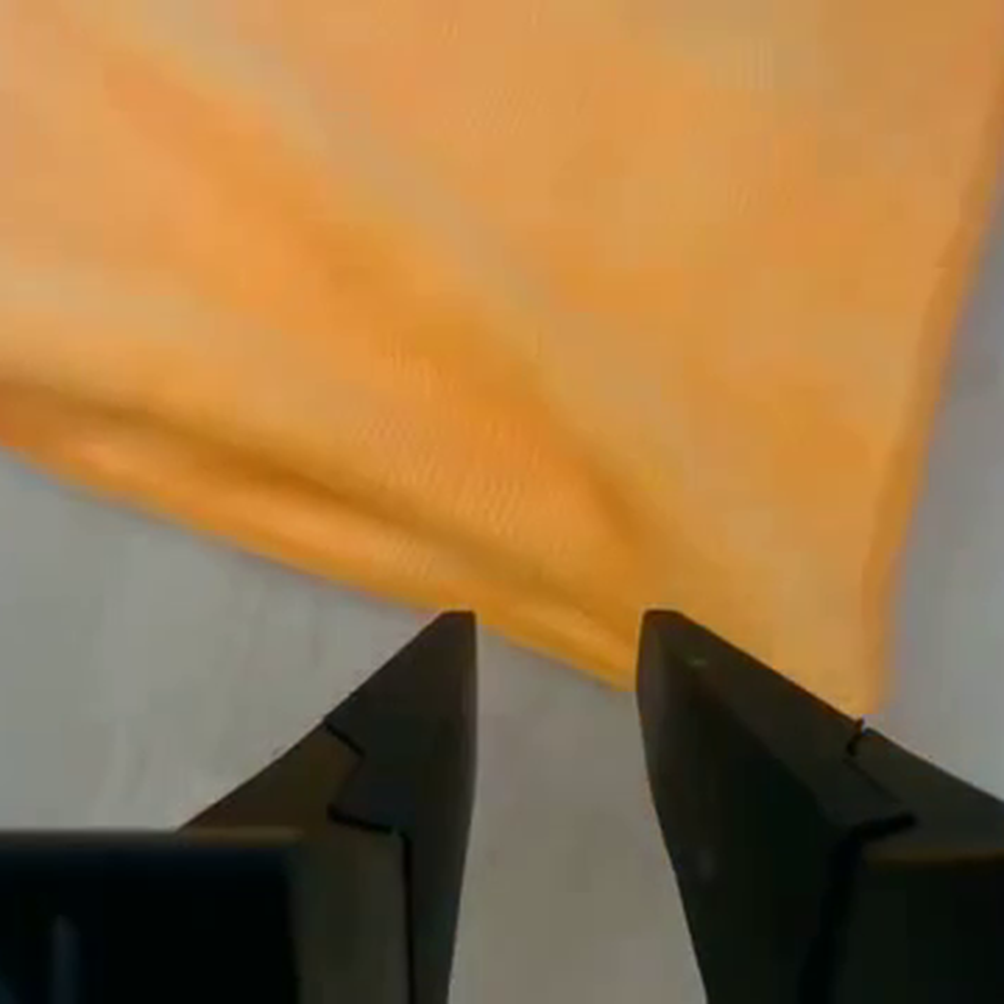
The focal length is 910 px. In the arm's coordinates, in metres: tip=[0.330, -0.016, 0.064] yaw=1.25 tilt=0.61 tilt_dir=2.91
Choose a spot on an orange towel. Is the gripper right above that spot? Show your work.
Orange towel: pixel (450, 288)
Where the gripper would land: (543, 701)
Error right in the picture ≈ -0.018 m
Error up in the picture ≈ 0.083 m
Picture right, in the arm's axes = (cos(yaw), sin(yaw)) = (cos(1.25), sin(1.25)) = (0.315, 0.949)
Picture up, in the arm's axes = (-sin(yaw), cos(yaw)) = (-0.949, 0.315)
Move = error right · picture right + error up · picture up = -0.018 · (0.315, 0.949) + 0.083 · (-0.949, 0.315) = (-0.084, 0.009) m
New position = tip + move = (0.330, -0.016) + (-0.084, 0.009) = (0.246, -0.007) m
Length of the move = √((-0.084)² + 0.009²) = 0.084 m
Lined up (within 0.02 m)? 0.084 ≥ 0.02, so no
